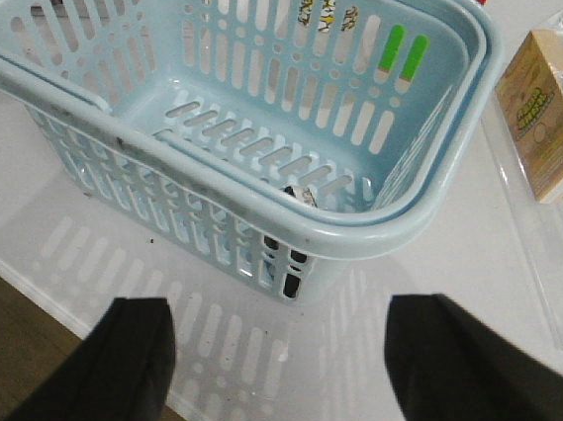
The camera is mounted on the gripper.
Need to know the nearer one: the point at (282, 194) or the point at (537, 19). point at (282, 194)
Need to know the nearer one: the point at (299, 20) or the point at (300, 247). point at (300, 247)
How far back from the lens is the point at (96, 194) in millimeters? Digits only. 422
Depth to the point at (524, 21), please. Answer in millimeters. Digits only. 649
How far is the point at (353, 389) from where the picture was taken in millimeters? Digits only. 379
